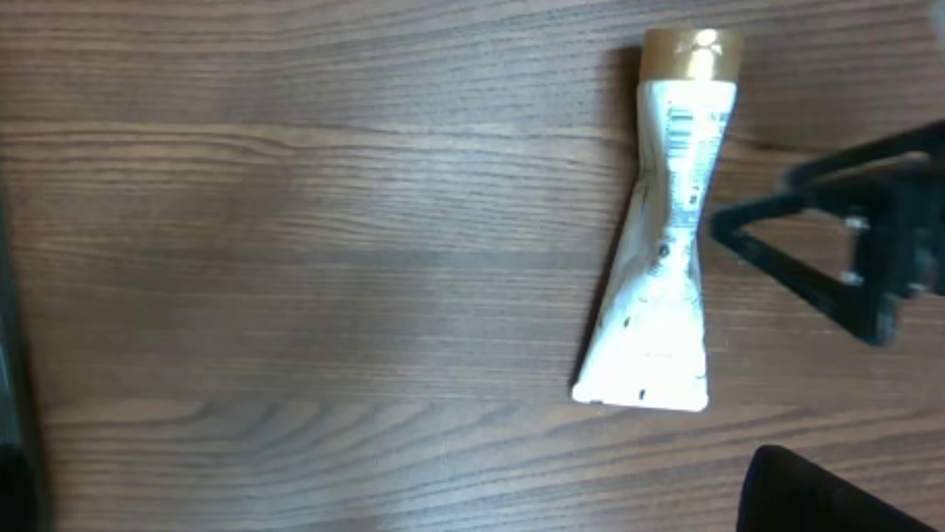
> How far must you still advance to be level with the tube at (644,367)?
Approximately 0.236 metres
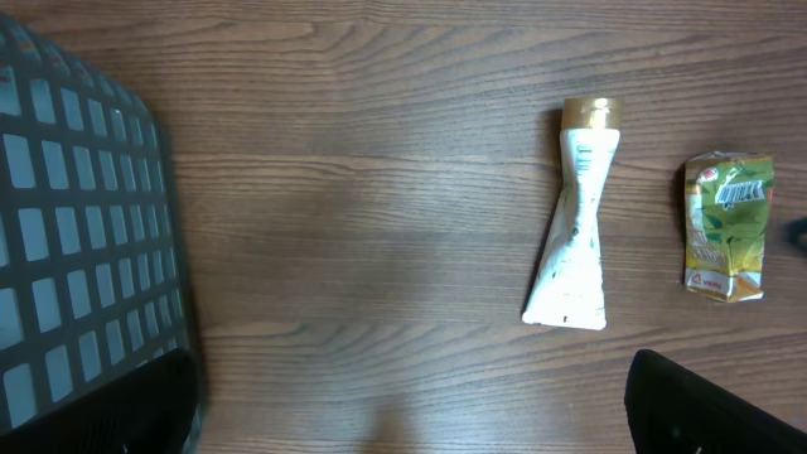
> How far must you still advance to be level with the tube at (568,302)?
Approximately 0.238 metres
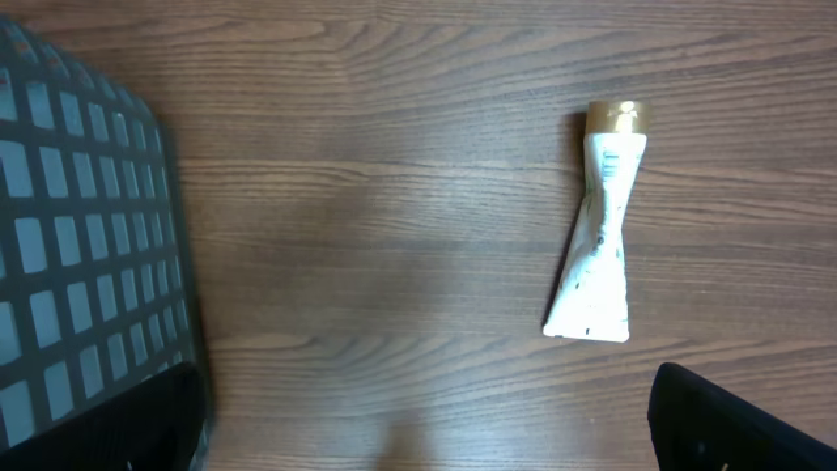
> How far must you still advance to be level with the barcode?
Approximately 0.256 metres
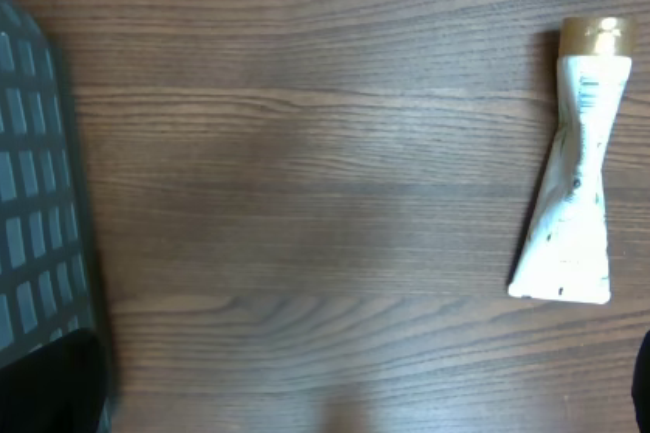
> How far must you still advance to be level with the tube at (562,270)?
Approximately 0.236 metres
